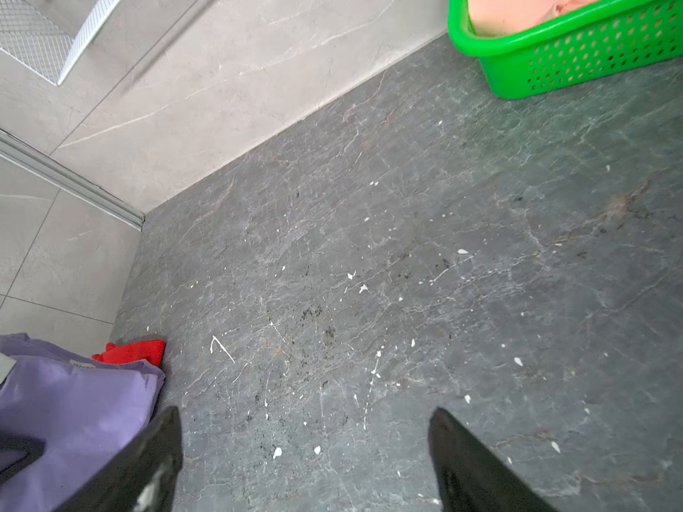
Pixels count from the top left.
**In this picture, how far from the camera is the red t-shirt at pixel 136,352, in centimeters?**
Roughly 46.0 centimeters

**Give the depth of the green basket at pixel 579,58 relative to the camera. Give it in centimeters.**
Roughly 29.3 centimeters

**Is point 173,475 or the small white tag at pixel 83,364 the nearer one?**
Point 173,475

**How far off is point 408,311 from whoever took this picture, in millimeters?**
Roughly 313 millimeters

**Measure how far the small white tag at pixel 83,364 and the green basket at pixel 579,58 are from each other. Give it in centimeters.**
Roughly 64.4 centimeters

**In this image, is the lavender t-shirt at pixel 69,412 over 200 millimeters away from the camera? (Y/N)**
Y

